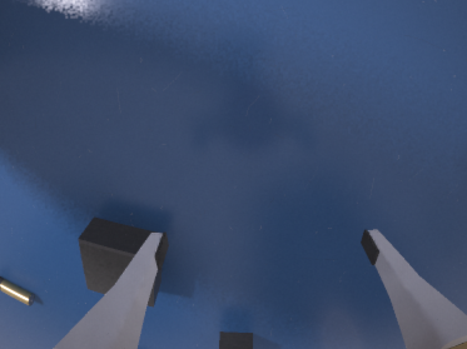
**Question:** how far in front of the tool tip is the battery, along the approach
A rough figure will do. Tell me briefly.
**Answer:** 0.04 m.

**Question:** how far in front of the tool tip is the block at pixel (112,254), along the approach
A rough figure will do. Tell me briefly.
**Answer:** 0.03 m.

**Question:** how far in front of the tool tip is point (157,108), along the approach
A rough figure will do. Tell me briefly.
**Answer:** 0.06 m.

